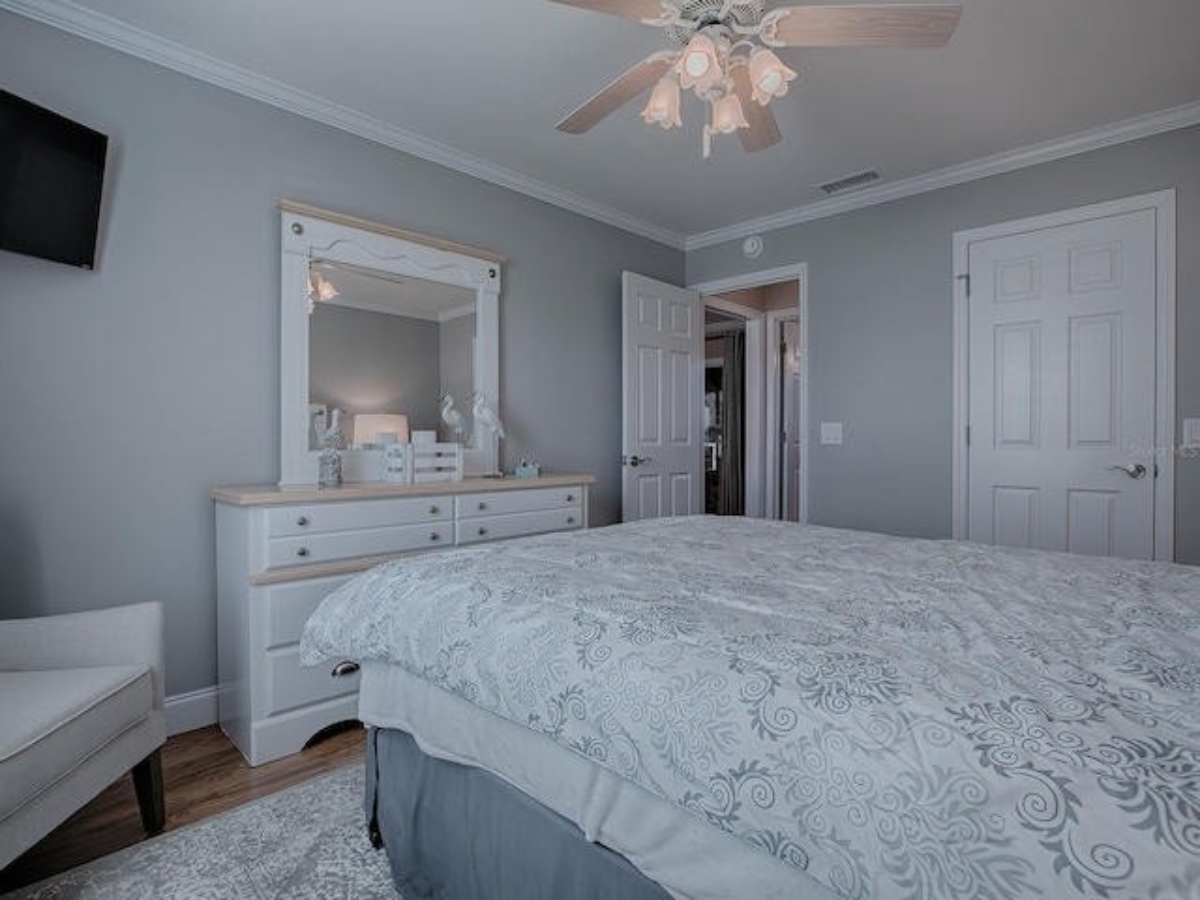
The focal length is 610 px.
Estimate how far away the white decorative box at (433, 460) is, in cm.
289.4
